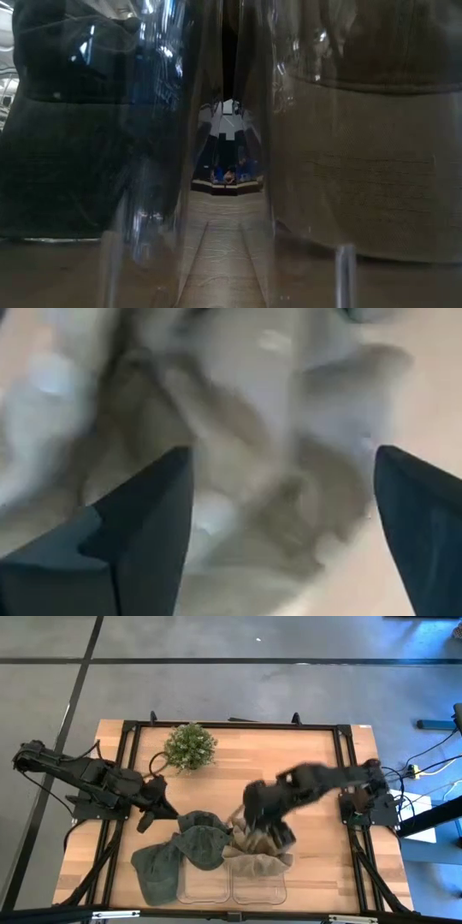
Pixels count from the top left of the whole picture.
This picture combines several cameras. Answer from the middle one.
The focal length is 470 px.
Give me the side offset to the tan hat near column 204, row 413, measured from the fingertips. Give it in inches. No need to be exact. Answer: In the left-right direction, the tan hat near column 204, row 413 is displaced from the claw by 1 inch left.
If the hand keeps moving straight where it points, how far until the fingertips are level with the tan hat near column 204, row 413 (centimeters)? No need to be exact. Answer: Along where the gripper points, the separation between its tips and the tan hat near column 204, row 413 is 10 centimeters.
